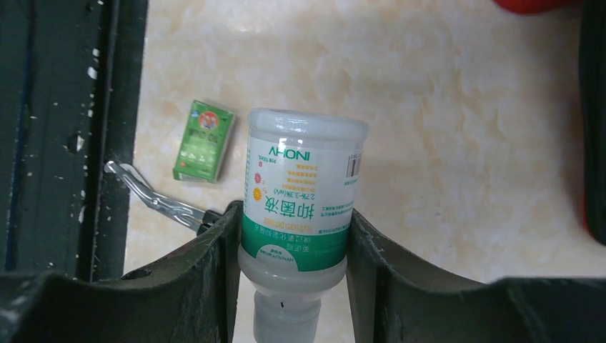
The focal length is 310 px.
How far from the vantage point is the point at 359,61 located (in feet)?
0.852

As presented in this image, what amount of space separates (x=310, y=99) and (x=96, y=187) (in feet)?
0.675

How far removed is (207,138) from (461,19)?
0.759ft

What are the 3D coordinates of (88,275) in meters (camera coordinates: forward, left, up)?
(0.273, 0.192, -0.091)

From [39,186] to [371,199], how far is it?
0.954ft

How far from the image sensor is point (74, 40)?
0.891ft

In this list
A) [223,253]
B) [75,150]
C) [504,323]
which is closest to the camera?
[504,323]

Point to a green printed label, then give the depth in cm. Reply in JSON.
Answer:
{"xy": [304, 164], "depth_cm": 9.8}

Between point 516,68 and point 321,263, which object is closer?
point 321,263

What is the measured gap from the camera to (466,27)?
0.255 m

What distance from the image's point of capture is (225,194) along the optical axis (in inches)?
10.42

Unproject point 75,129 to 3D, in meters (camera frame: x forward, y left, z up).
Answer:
(0.271, 0.202, 0.039)

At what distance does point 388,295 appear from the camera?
71 millimetres

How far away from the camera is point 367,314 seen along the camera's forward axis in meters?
0.091

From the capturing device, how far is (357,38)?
0.260m

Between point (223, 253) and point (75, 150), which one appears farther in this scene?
point (75, 150)

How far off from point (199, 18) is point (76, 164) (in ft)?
0.554

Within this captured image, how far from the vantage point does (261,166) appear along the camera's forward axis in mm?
102
